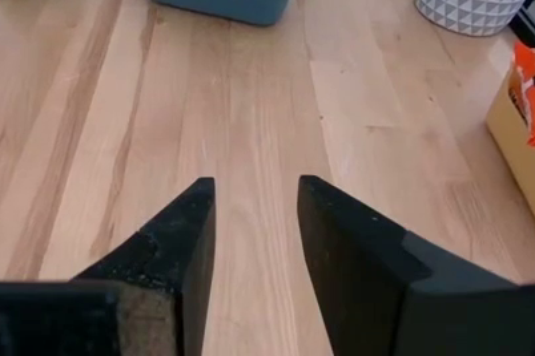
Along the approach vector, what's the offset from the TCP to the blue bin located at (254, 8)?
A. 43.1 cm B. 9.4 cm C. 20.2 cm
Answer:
A. 43.1 cm
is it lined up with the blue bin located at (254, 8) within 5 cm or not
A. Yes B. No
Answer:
A. Yes
